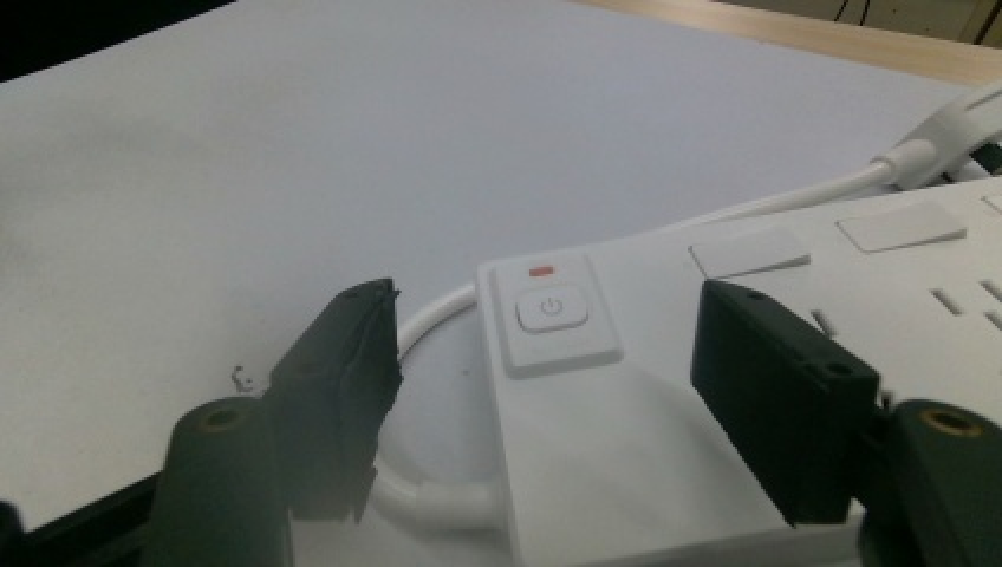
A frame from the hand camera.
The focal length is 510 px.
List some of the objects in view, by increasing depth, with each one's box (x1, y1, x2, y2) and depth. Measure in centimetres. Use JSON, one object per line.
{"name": "white power strip", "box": [477, 180, 1002, 567], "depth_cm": 10.7}
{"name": "white power plug", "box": [896, 80, 1002, 189], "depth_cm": 16.1}

